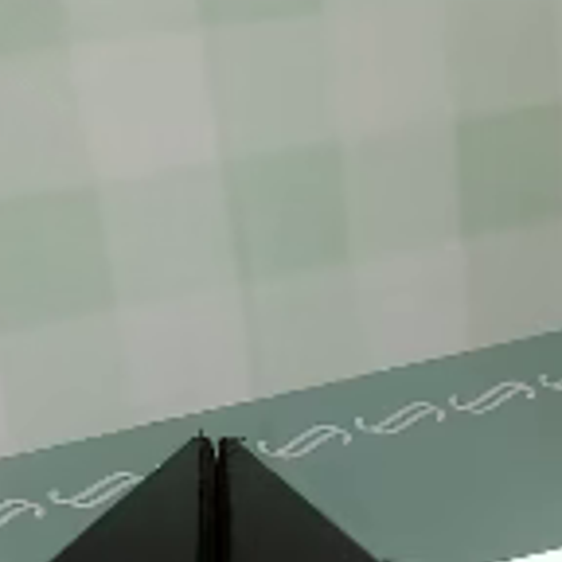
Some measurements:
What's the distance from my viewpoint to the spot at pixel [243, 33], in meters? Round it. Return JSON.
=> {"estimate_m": 0.29}
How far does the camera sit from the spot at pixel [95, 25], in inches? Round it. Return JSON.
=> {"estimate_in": 11}
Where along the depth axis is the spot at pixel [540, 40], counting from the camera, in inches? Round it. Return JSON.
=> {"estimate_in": 13}
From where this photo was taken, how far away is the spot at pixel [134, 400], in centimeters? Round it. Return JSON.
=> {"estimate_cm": 30}
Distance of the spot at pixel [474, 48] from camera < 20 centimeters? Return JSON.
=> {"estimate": false}
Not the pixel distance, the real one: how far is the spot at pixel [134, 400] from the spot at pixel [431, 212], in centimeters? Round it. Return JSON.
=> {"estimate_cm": 12}
